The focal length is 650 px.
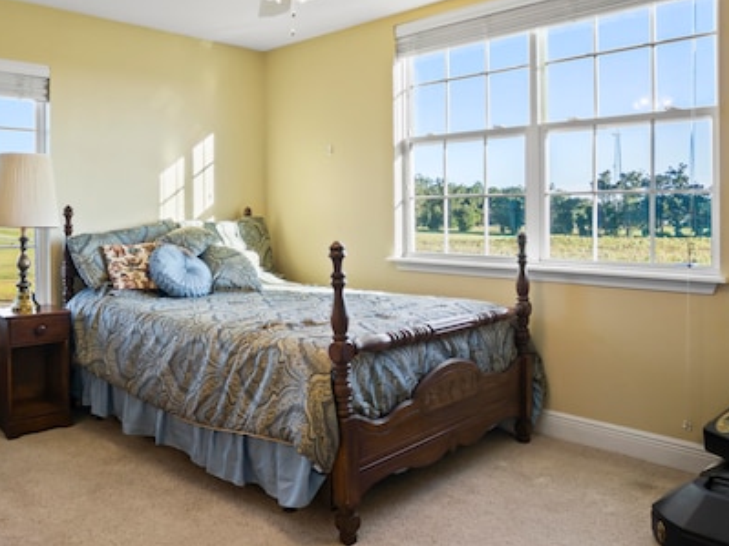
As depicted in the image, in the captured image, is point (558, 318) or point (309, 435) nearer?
point (309, 435)

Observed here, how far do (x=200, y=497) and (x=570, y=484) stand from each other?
161 centimetres

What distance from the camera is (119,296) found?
358 cm

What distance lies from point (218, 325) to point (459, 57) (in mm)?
2256

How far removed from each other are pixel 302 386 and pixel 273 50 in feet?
10.9

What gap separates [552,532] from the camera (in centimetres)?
255

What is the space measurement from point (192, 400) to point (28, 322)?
125cm

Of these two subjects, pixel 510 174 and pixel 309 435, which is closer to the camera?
pixel 309 435

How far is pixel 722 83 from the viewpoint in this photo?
3020 mm

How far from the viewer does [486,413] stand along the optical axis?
10.5 feet

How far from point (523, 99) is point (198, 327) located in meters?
2.20

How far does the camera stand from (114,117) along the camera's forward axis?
13.4ft

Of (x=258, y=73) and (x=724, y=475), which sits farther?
(x=258, y=73)

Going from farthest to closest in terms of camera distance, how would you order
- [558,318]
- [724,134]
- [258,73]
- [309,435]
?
[258,73] → [558,318] → [724,134] → [309,435]

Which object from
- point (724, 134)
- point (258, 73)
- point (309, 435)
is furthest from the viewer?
point (258, 73)

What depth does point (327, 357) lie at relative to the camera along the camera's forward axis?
239 cm

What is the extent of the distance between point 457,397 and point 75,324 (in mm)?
2191

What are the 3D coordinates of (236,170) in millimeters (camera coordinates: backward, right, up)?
(-4839, -985, 785)

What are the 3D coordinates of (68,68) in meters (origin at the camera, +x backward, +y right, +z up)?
(-3.85, -1.87, 1.29)

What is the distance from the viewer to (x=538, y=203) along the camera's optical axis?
144 inches

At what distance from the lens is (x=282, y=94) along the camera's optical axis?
486cm

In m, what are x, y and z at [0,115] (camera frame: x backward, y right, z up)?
(-3.65, -2.19, 0.94)

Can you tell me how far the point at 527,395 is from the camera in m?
3.49
